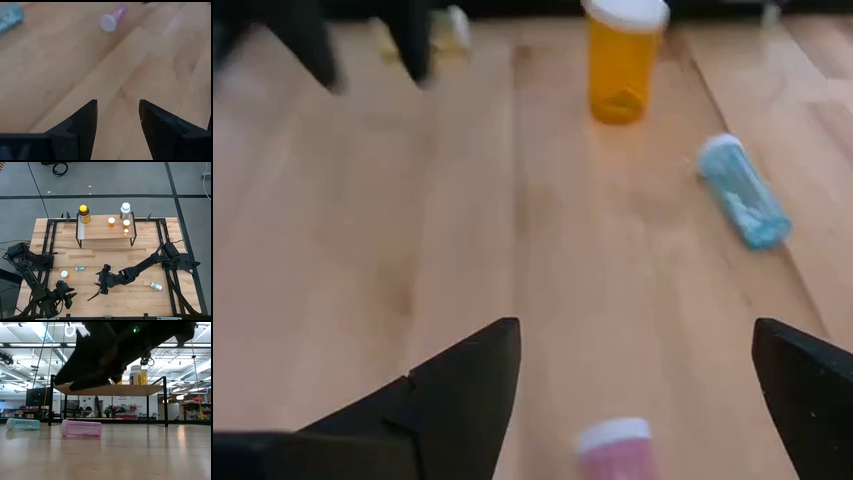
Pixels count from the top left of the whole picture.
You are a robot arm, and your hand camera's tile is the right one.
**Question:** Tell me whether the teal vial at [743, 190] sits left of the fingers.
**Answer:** No.

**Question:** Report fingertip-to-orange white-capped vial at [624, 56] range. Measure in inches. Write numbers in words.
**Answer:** Eight inches.

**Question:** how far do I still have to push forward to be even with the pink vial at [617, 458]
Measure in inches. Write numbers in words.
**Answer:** One inch.

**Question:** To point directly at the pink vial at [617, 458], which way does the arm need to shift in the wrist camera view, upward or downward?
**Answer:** Down.

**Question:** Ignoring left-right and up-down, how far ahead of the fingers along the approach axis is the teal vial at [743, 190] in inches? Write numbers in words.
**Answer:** Six inches.

